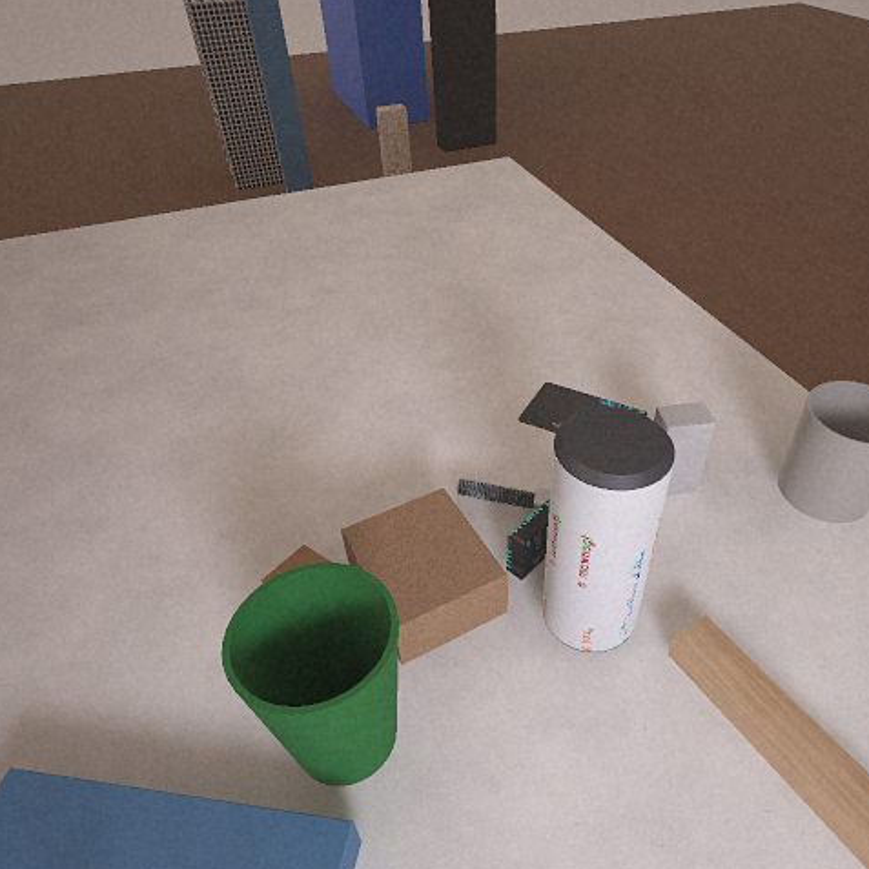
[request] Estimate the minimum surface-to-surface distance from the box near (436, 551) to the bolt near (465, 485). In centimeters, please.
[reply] 2.1
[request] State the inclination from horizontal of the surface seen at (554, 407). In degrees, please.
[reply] 0
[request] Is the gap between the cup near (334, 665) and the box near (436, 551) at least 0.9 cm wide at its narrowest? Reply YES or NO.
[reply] YES.
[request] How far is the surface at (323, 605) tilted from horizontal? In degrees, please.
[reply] 83
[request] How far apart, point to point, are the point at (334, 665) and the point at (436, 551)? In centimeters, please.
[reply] 8.0
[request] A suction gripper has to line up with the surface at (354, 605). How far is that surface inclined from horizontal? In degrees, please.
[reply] 83
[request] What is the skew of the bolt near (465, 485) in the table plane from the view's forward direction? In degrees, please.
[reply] 67
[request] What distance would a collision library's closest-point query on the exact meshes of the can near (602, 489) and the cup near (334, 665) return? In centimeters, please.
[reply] 8.2
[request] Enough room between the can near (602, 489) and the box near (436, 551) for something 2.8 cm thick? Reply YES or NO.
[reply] NO.
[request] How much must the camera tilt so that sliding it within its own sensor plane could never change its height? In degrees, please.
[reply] 49
